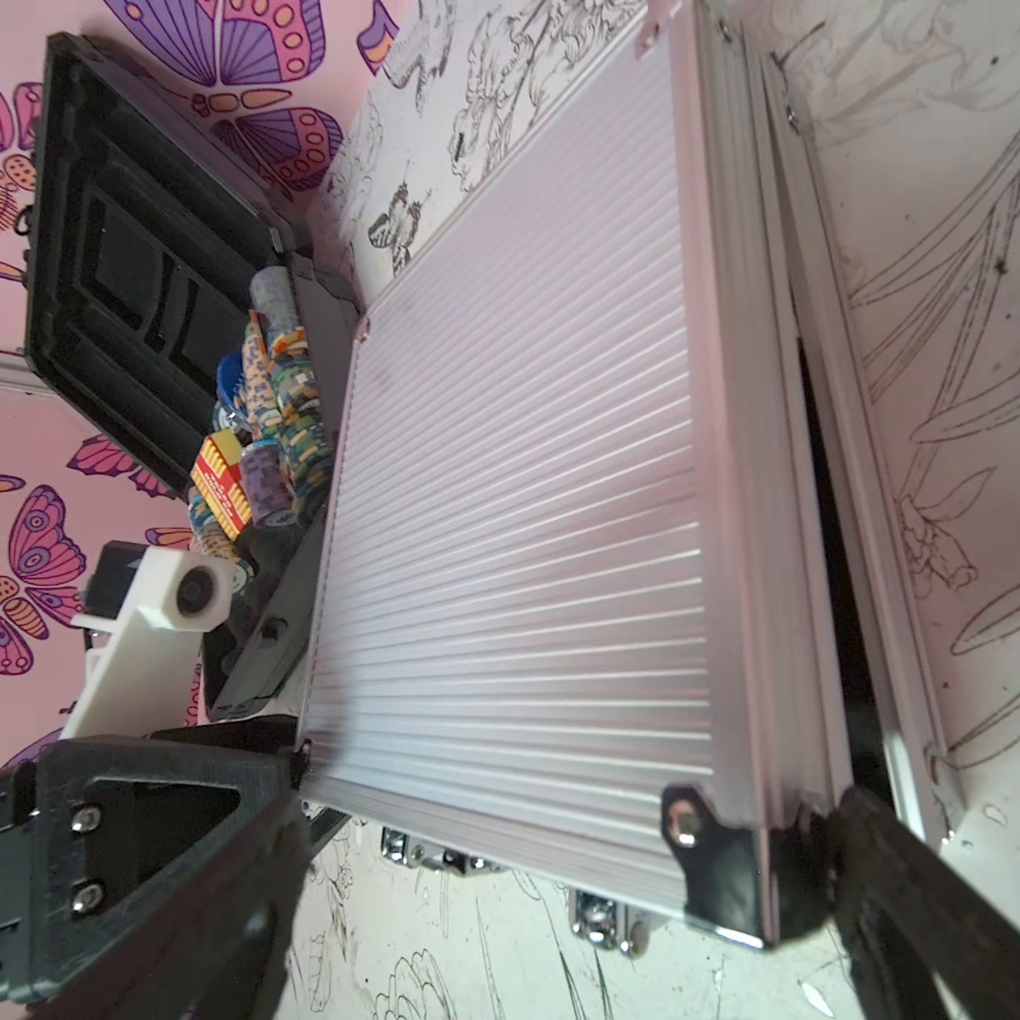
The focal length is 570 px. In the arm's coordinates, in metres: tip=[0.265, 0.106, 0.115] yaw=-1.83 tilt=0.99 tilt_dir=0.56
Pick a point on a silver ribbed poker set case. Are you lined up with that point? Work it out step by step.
Silver ribbed poker set case: pixel (576, 695)
Where the gripper would land if lowered straight down: (643, 800)
Offset right in the picture ≈ -0.022 m
Offset up in the picture ≈ 0.015 m
Picture right, in the arm's axes = (cos(yaw), sin(yaw)) = (cos(-1.83), sin(-1.83)) = (-0.256, -0.967)
Picture up, in the arm's axes = (-sin(yaw), cos(yaw)) = (0.967, -0.256)
Move = offset right · picture right + offset up · picture up = -0.022 · (-0.256, -0.967) + 0.015 · (0.967, -0.256) = (0.020, 0.017) m
Goal = tip + move = (0.265, 0.106) + (0.020, 0.017) = (0.285, 0.123) m
Distance to move = √(0.020² + 0.017²) = 0.026 m
Lined up (within 0.02 m)? 0.026 ≥ 0.02, so no
